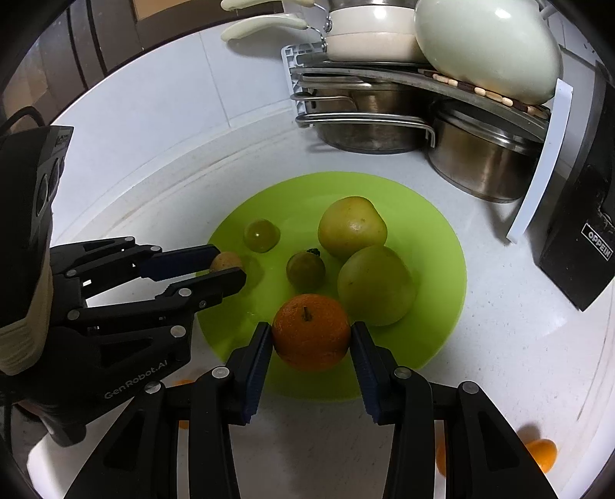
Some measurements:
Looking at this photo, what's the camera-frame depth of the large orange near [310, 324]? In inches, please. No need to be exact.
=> 4
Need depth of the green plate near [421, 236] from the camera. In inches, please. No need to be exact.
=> 7
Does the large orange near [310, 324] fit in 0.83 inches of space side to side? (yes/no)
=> no
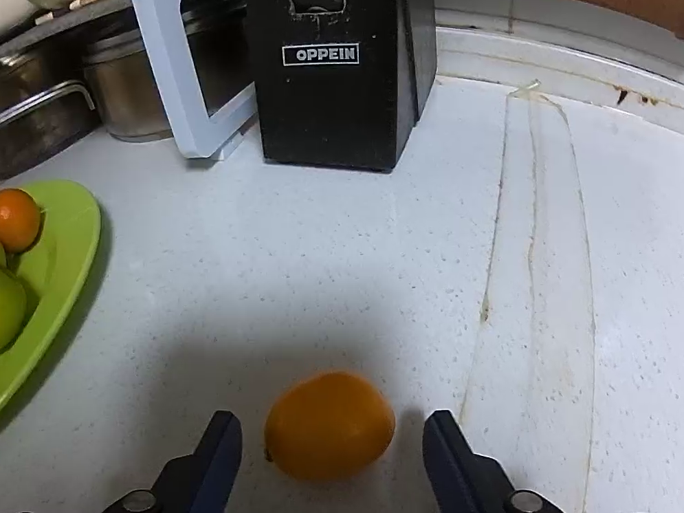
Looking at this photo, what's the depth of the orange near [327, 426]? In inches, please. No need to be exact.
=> 4
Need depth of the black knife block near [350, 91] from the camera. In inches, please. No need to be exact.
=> 8
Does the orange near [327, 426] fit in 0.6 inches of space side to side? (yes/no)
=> no
